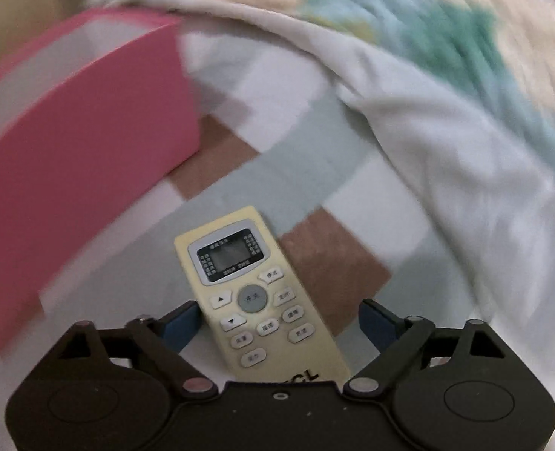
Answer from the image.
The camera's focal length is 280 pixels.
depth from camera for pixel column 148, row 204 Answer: 18.6 cm
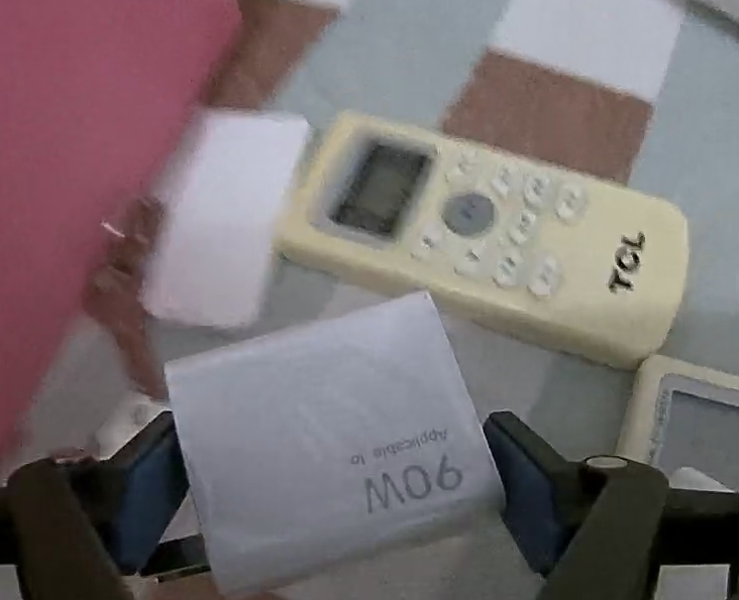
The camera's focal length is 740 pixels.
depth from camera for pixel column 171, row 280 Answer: 23.5 cm
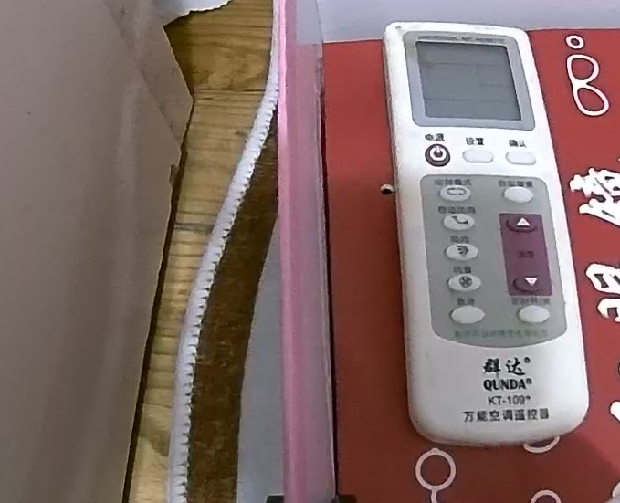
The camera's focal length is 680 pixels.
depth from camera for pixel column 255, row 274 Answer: 24.8 cm
